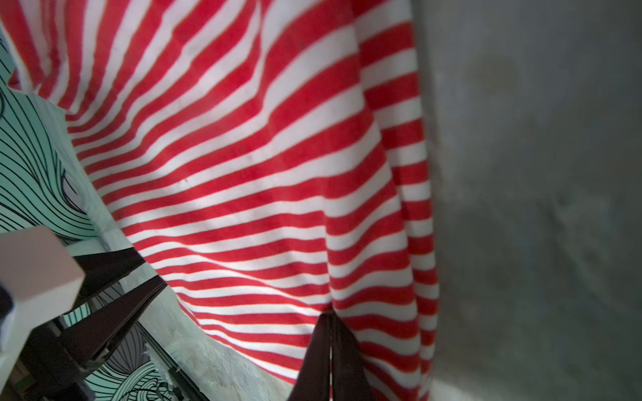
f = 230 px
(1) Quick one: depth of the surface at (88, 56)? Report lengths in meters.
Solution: ~0.105 m.
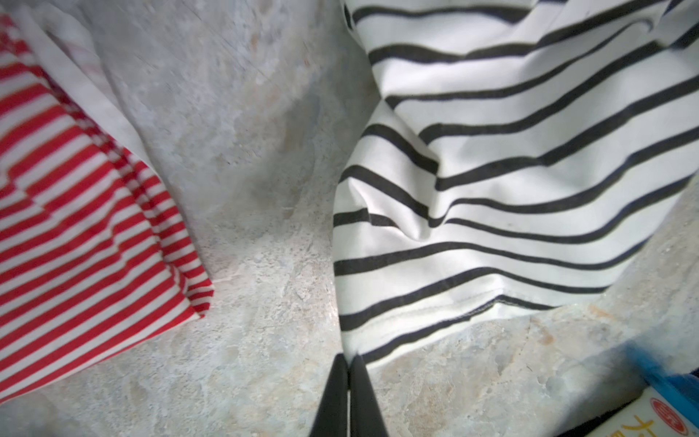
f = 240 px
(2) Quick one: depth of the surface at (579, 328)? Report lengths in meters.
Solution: ~0.193 m.
